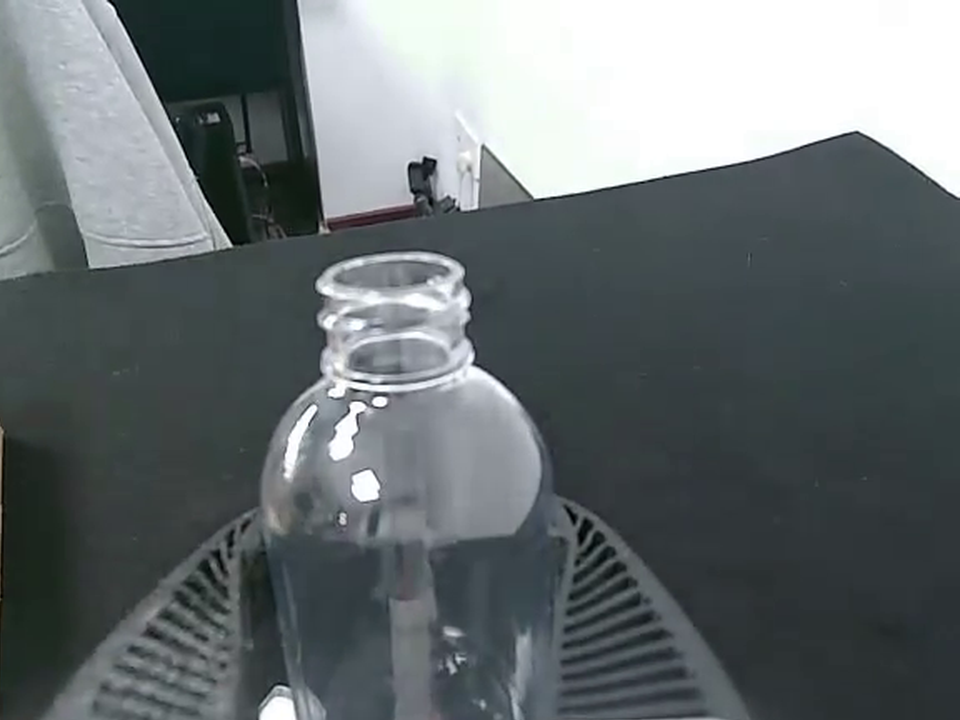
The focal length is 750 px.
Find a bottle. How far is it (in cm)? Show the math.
Position in the image: (417, 554)
Edges: (264, 526), (552, 526)
Size in the image = 552 - 264 = 288 px
Actual size ≈ 4.2 cm
Distance from the camera = focal length · actual size / size in the image = 750 · 4.2 / 288 = 10.9 cm
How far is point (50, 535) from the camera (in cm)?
29.7
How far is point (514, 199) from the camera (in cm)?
97.2
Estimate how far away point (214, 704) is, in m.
0.09
